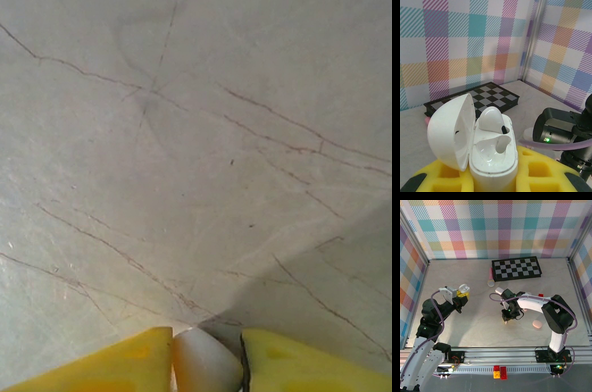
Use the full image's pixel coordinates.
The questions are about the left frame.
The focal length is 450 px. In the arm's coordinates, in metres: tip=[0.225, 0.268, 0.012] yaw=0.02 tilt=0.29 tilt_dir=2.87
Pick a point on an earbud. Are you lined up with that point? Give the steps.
Earbud: at (204, 384)
Where the gripper would land: (208, 351)
Gap right in the image ≈ 0.002 m
Gap up in the image ≈ -0.001 m
Image right, in the arm's axes = (cos(yaw), sin(yaw)) = (cos(0.02), sin(0.02)) = (1.000, 0.020)
Image up, in the arm's axes = (-sin(yaw), cos(yaw)) = (-0.020, 1.000)
Move = gap right * image right + gap up * image up = 0.002 * (1.000, 0.020) + (-0.001) * (-0.020, 1.000) = (0.002, -0.001) m
New position = tip + move = (0.225, 0.268) + (0.002, -0.001) = (0.227, 0.267) m
Distance to move = sqrt(0.002^2 + (-0.001)^2) = 0.002 m
Lined up (within 0.02 m)? 0.002 < 0.02, so yes
